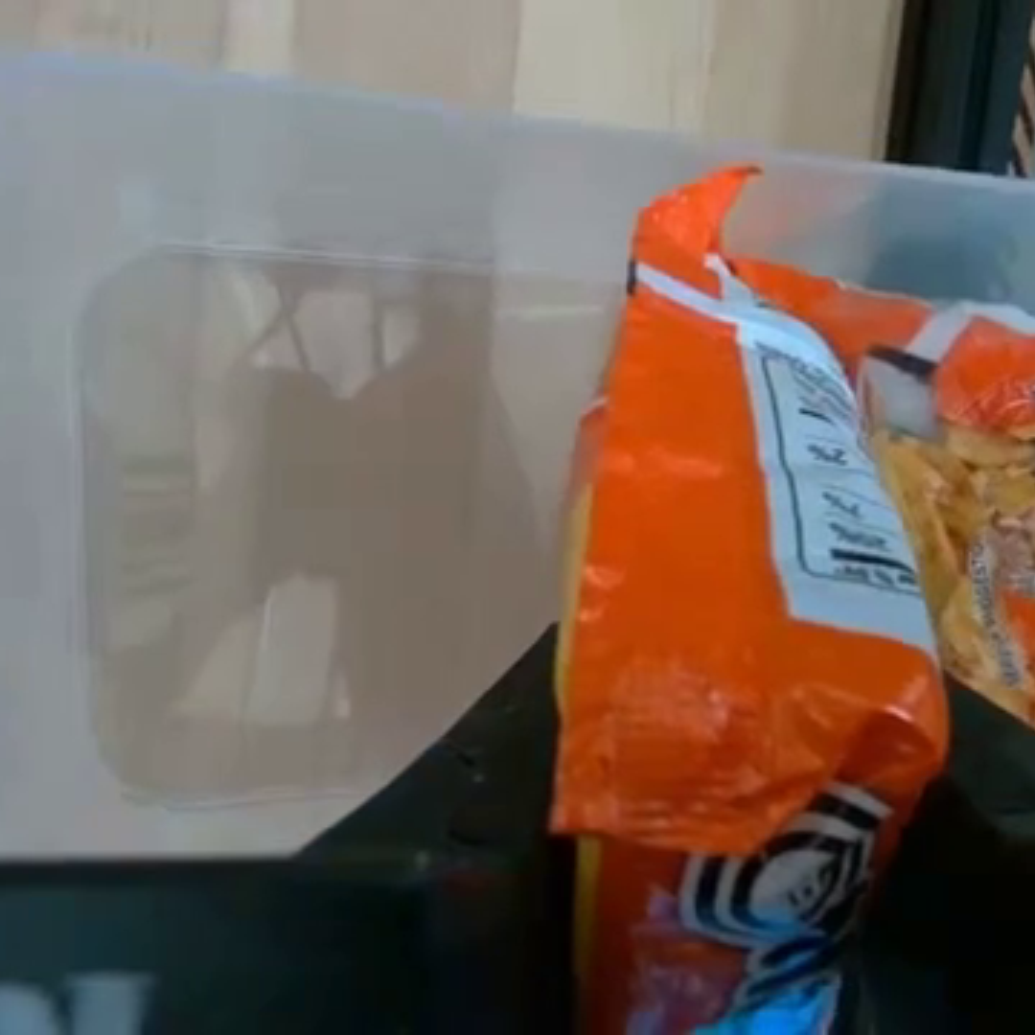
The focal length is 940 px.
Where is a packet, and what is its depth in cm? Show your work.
Position in the image: (748, 688)
Edges: (566, 595), (923, 608)
Size in pixels = √((923 - 566)² + (608 - 595)²) = 357 px
Actual size ≈ 2.6 cm
Depth = focal length · actual size / size in pixels = 940 · 2.6 / 357 = 6.8 cm
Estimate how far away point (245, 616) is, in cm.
19.3
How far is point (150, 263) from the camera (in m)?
0.18
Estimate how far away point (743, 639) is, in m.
0.07
